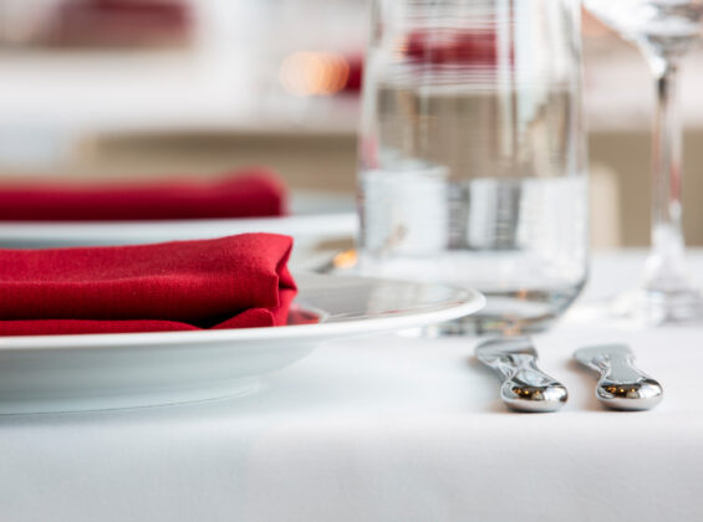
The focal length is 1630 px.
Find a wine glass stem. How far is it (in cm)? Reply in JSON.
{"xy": [667, 185], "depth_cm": 71.5}
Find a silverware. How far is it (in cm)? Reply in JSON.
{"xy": [521, 375], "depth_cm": 53.3}
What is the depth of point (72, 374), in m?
0.496
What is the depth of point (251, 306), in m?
0.522
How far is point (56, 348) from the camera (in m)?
0.472
